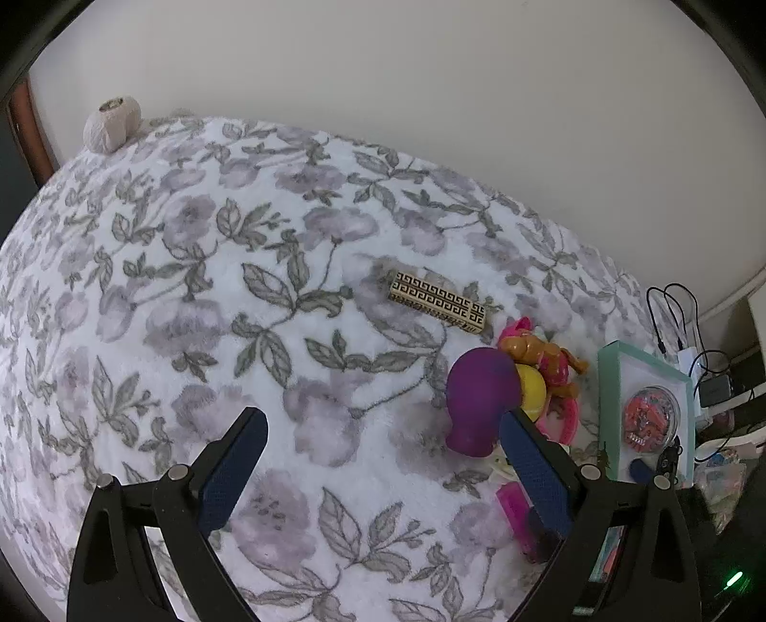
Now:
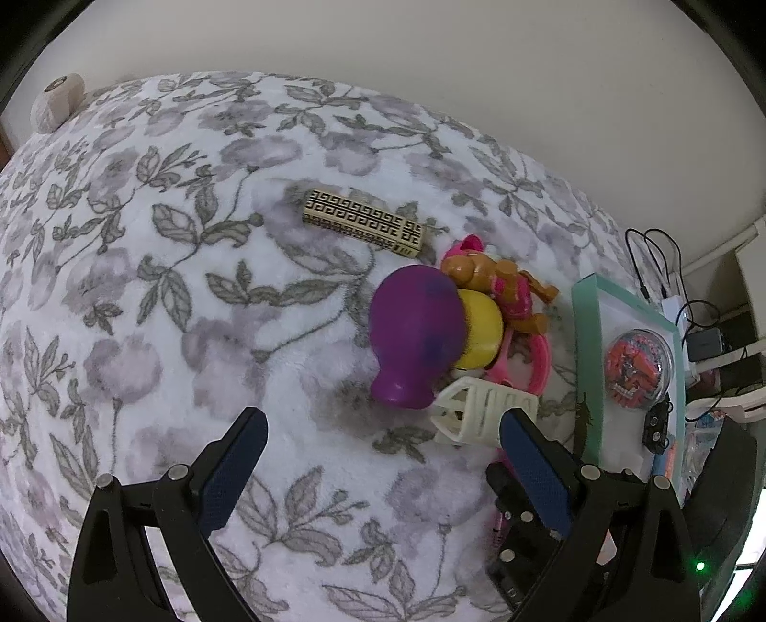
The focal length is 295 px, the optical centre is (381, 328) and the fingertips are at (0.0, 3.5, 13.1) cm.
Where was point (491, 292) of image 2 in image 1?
[537, 364]
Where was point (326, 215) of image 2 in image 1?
[410, 296]
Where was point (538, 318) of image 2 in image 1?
[572, 386]
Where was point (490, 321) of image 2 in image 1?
[538, 390]
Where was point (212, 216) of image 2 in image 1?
[304, 283]
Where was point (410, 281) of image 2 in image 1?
[484, 362]
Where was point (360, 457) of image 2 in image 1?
[432, 494]
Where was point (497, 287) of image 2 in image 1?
[542, 362]
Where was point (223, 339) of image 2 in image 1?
[322, 397]
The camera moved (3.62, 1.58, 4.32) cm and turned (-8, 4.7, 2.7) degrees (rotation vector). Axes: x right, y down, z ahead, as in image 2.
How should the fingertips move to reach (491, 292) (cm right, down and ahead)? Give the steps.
Same point in image 1: (537, 364)
Lens distortion: too large to triangulate
Depth ≈ 16.3 cm
Right of the camera ≈ 6.4 cm
Down from the camera ≈ -2.1 cm
Offset = (right, down, depth) - fingertips = (6.4, -2.1, 16.3) - (0.0, 3.5, 13.1) = (6.4, -5.6, 3.2) cm
Between the fingers? no
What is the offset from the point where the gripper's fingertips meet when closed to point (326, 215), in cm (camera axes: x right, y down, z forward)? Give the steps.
Same point in image 1: (410, 296)
Lens distortion: small
Without the rotation = (410, 296) rotated by (8, -4.7, -2.7) degrees = (384, 253)
Parallax in x = 384 - 326 = 58 px
Pixels from centre = 384 - 381 = 3 px
Depth = (focal length · move right - pixels from centre · move ahead) / parallax = (295 · 3.62 - 3 · 4.32) / 58 = (1067.9 - 12.96) / 58 = 1054.94 / 58 = 18.2 cm
Right of the camera ≈ -3.6 cm
Down from the camera ≈ -7.5 cm
Offset = (right, down, depth) - fingertips = (-3.6, -7.5, 18.2) - (0.0, 3.5, 13.1) = (-3.6, -11.0, 5.1) cm
Between the fingers? no
